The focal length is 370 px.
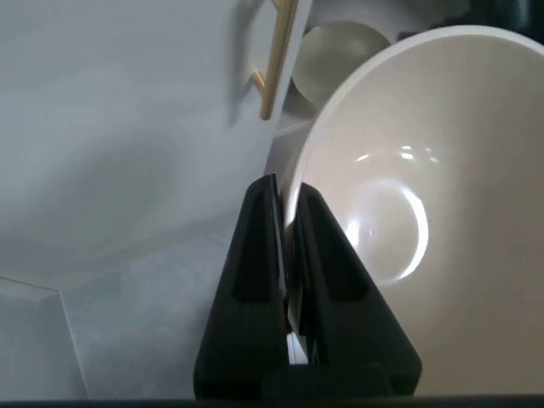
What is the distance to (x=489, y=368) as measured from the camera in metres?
0.158

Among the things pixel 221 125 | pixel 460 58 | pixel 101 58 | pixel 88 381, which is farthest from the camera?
pixel 88 381

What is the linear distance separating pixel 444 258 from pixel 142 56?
0.728ft

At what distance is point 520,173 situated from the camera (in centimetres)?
16.9

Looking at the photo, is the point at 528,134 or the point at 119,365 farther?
the point at 119,365

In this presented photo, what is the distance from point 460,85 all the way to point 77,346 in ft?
2.777

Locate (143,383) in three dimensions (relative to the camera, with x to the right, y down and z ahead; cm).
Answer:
(-29.8, 41.6, 83.6)

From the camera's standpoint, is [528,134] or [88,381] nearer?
[528,134]

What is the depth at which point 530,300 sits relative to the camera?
0.547ft

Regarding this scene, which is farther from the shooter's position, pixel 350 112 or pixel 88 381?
pixel 88 381

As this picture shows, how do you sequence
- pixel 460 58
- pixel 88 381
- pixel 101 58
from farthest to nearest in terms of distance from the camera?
pixel 88 381 > pixel 101 58 > pixel 460 58

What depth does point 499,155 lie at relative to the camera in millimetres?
170

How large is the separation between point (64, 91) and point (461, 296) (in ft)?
0.877

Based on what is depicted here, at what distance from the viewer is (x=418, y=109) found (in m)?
0.159

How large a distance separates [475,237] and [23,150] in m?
0.312

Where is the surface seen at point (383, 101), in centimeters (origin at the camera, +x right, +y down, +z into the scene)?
(4.5, -4.1, 15.2)

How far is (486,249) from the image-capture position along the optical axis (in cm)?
18.1

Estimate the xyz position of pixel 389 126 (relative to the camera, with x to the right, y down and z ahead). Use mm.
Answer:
(51, -34, 164)

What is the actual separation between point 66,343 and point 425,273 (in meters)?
0.751

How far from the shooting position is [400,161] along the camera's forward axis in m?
0.176

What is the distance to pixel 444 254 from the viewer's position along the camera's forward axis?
0.608 feet

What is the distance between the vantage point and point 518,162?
16.8 centimetres

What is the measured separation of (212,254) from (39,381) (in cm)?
42.7
